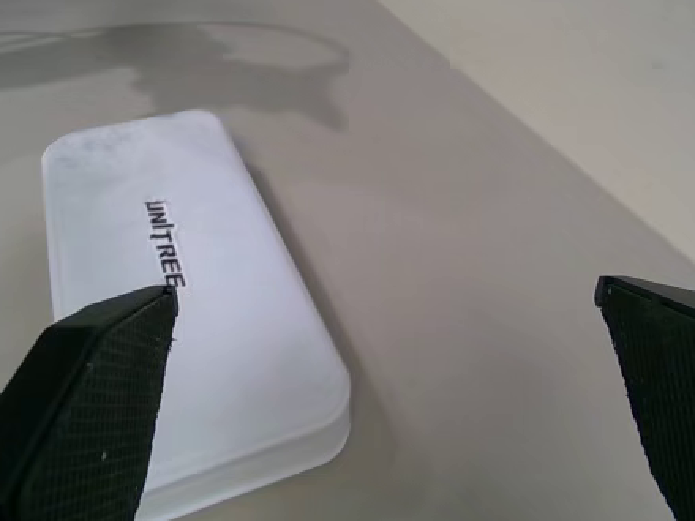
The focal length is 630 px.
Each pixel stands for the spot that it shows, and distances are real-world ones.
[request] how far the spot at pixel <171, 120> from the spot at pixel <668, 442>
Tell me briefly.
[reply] Roughly 272 millimetres.
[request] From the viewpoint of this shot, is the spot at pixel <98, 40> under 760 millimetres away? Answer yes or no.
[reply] Yes
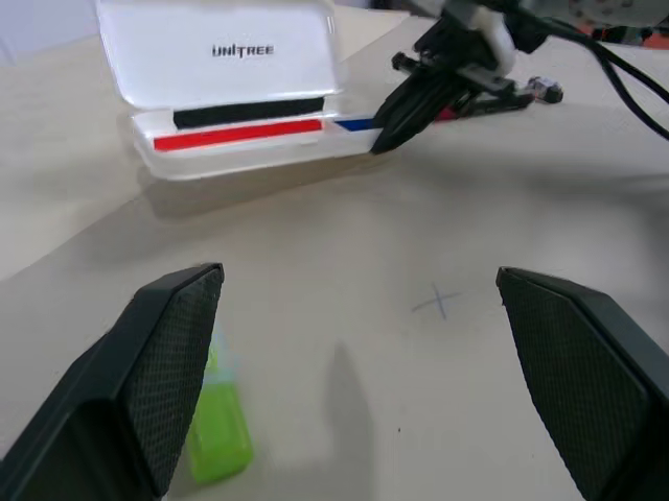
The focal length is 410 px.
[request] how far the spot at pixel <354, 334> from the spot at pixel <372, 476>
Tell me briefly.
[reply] Roughly 69 millimetres.
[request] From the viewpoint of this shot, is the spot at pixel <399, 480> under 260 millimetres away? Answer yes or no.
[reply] Yes
